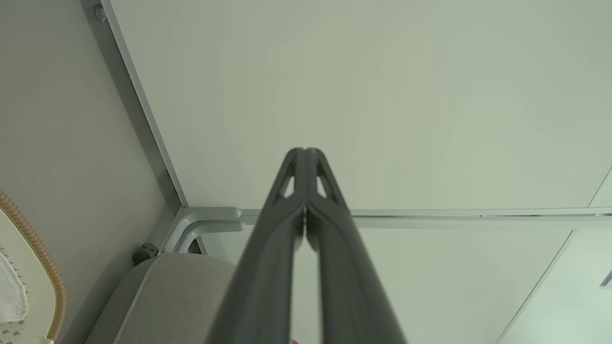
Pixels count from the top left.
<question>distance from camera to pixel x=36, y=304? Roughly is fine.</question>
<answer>Approx. 408 mm.</answer>
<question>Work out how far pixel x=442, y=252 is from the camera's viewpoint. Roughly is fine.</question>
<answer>Approx. 1037 mm.</answer>
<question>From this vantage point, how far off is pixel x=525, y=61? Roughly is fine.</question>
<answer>Approx. 601 mm.</answer>
